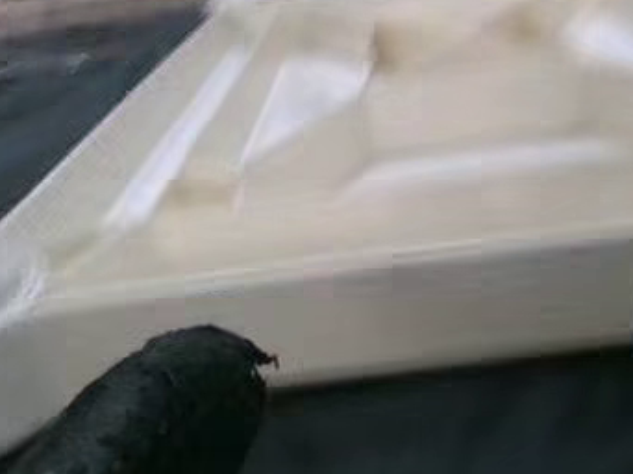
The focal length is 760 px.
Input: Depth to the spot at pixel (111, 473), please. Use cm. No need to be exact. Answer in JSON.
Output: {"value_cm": 7}
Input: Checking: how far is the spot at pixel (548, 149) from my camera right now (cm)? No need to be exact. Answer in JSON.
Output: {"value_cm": 30}
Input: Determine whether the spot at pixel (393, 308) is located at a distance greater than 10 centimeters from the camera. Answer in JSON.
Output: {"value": true}
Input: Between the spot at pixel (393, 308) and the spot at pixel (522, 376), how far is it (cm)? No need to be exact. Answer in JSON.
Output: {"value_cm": 5}
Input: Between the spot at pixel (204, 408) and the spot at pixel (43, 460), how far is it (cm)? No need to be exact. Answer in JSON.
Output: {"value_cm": 2}
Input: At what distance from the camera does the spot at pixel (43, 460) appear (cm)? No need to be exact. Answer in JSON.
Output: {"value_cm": 7}
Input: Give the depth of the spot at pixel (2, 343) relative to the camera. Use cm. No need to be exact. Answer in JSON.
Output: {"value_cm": 18}
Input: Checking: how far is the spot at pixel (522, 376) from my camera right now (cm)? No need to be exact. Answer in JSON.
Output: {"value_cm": 20}
